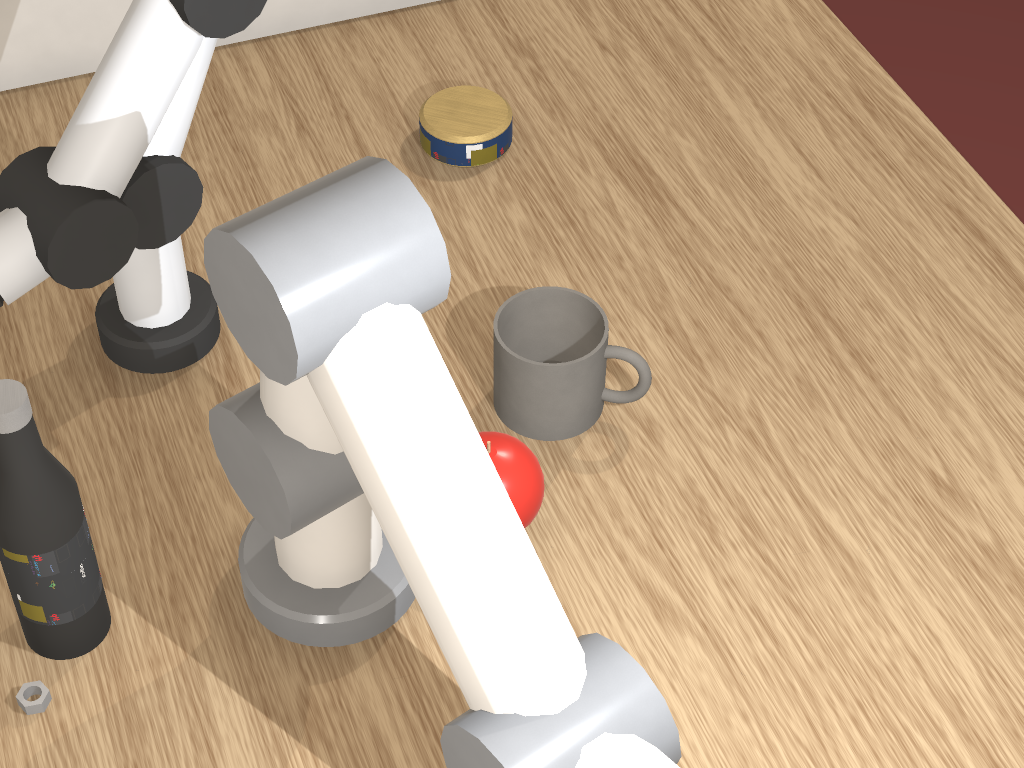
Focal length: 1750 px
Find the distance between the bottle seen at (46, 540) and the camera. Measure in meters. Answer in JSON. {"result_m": 1.12}
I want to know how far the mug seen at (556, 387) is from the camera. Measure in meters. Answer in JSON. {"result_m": 1.31}
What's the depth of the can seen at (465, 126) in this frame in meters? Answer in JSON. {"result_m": 1.57}
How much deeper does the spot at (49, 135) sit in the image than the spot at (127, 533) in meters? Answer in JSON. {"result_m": 0.33}
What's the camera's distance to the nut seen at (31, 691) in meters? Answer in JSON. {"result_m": 1.18}
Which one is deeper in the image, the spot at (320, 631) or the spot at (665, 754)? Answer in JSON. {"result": "spot at (320, 631)"}
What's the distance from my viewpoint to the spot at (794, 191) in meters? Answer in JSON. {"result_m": 1.57}
